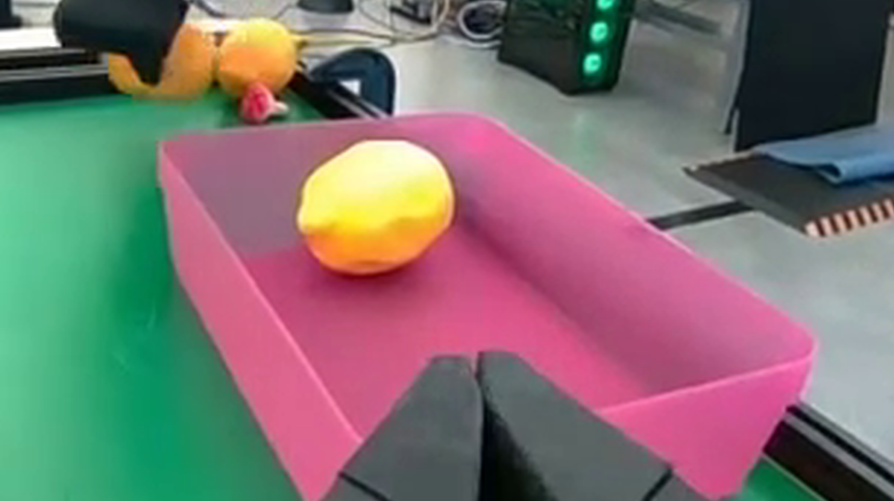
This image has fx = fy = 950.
What's the minimum gripper opening that fits around the yellow lemon at column 376, row 191 in mm? Roughly is fine. Spell it out.
Seventy-eight millimetres.

